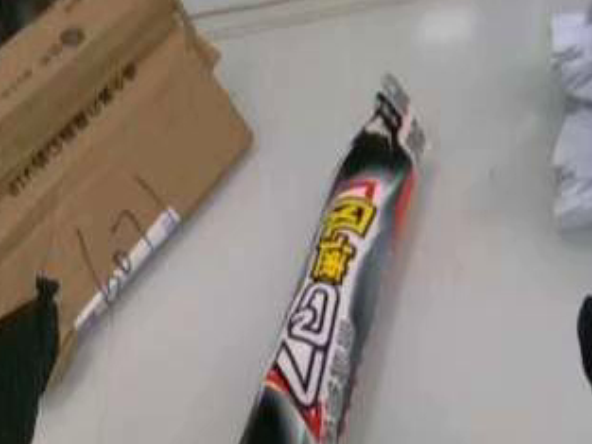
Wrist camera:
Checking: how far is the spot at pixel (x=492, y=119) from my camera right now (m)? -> 0.321 metres.
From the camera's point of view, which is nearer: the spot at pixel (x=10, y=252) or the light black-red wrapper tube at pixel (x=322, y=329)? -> The light black-red wrapper tube at pixel (x=322, y=329).
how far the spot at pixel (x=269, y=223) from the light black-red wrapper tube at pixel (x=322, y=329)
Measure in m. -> 0.099 metres.
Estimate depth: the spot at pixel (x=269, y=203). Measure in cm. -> 31.7 centimetres.
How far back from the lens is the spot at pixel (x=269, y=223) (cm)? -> 30.7 centimetres.
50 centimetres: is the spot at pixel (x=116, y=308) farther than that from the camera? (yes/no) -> No.
